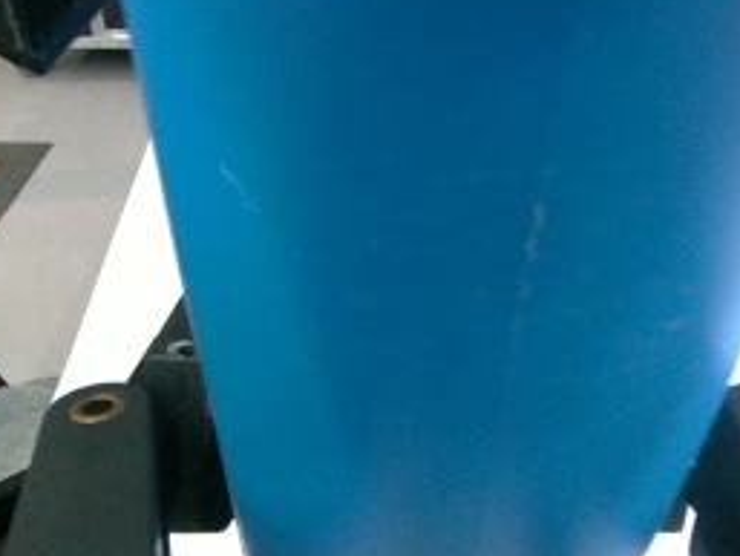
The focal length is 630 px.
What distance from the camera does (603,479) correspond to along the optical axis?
65mm

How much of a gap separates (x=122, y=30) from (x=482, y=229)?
2.02 metres

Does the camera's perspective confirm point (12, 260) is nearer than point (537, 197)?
No

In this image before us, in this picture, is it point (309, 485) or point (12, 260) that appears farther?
point (12, 260)

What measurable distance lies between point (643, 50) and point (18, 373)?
3.964 ft

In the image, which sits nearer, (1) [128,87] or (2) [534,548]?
(2) [534,548]

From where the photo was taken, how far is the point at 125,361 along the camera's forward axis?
251mm

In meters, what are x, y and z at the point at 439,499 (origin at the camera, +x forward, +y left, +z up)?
(0.065, -0.007, -0.023)

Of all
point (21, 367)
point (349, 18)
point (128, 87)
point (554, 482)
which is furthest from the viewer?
point (128, 87)

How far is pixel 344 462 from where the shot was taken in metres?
0.06

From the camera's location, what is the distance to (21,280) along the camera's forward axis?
1.22 metres

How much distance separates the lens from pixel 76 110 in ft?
5.69

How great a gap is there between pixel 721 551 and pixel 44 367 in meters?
1.18

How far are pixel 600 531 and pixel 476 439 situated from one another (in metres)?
0.02

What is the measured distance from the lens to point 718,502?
72 mm

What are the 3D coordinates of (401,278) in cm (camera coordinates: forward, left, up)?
(4.9, -0.2, 0.0)

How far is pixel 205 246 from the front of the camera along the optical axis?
51 mm

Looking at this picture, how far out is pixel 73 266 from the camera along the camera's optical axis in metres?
1.26

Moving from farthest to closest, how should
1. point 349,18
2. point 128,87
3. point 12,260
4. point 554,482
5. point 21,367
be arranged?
point 128,87 > point 12,260 > point 21,367 > point 554,482 > point 349,18

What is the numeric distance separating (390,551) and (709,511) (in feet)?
0.12

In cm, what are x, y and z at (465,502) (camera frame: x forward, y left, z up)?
(6.5, -1.0, -2.3)

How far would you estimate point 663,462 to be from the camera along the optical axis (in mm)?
67

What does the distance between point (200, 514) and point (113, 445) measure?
0.058 feet
